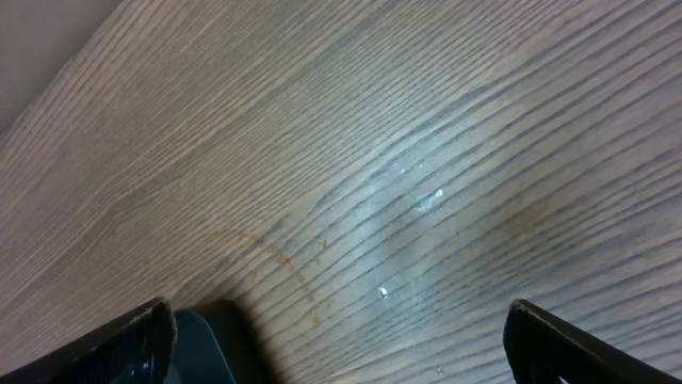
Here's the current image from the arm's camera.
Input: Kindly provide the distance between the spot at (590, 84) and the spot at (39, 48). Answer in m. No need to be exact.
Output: 0.45
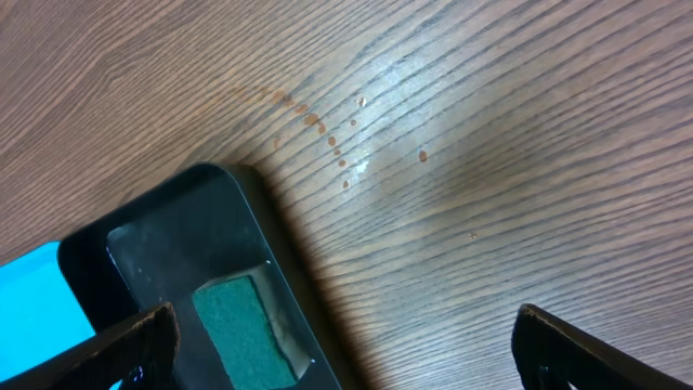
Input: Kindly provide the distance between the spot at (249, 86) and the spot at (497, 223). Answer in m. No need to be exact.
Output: 0.20
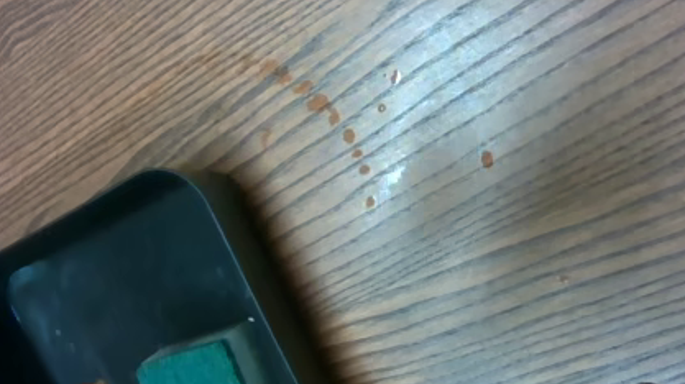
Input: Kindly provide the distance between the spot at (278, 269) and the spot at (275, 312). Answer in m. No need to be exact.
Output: 0.03
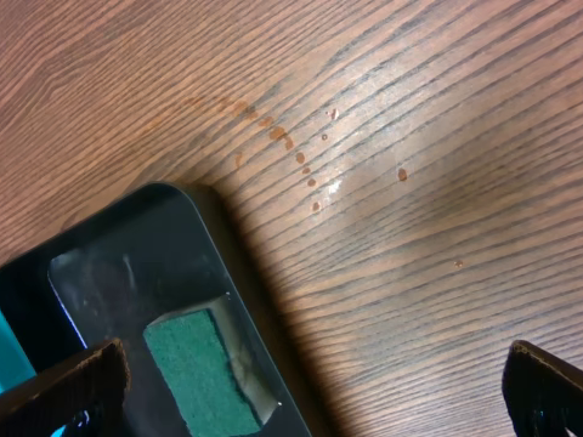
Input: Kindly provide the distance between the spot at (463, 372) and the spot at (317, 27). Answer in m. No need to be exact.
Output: 0.23
